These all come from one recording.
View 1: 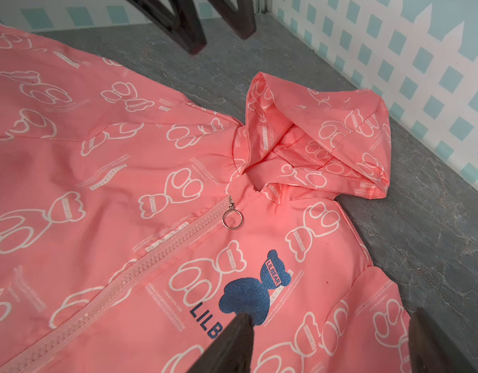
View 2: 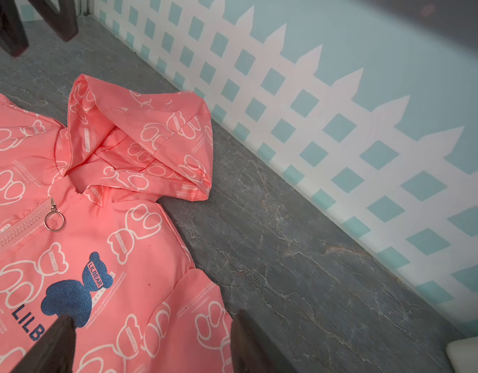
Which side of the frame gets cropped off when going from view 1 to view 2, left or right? left
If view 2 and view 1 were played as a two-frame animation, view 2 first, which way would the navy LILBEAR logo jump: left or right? right
